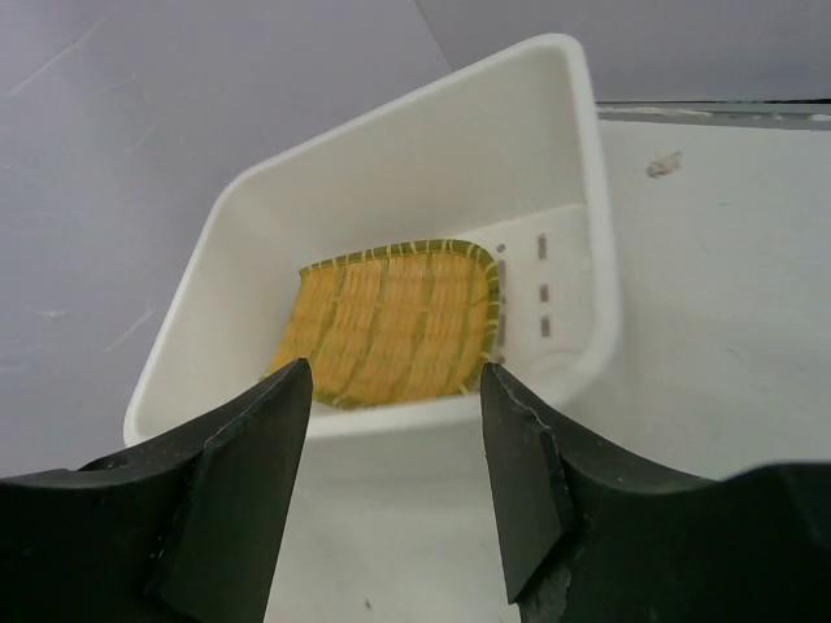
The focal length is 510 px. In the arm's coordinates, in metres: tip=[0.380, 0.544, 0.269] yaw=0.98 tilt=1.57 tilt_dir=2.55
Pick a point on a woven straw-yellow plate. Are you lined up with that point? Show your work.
Woven straw-yellow plate: at (394, 323)
Spot straight below the gripper: (609, 562)
Offset right in the picture ≈ -0.128 m
Offset up in the picture ≈ 0.201 m
Picture right, in the arm's axes = (cos(yaw), sin(yaw)) = (cos(0.98), sin(0.98)) = (0.557, 0.830)
Picture up, in the arm's axes = (-sin(yaw), cos(yaw)) = (-0.830, 0.557)
Move = offset right · picture right + offset up · picture up = -0.128 · (0.557, 0.830) + 0.201 · (-0.830, 0.557) = (-0.238, 0.006) m
New position = tip + move = (0.380, 0.544) + (-0.238, 0.006) = (0.142, 0.550) m
Length of the move = √((-0.238)² + 0.006²) = 0.238 m
Lined up (within 0.02 m)? 0.238 ≥ 0.02, so no
